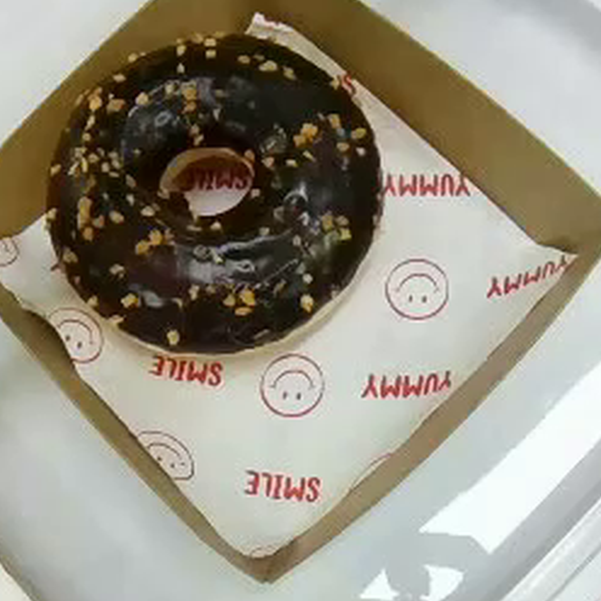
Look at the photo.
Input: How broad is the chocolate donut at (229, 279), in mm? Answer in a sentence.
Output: The true width of the chocolate donut at (229, 279) is 89 millimetres.
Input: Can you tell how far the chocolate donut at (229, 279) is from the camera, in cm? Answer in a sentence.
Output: The chocolate donut at (229, 279) lies at roughly 22.0 centimetres from the camera.
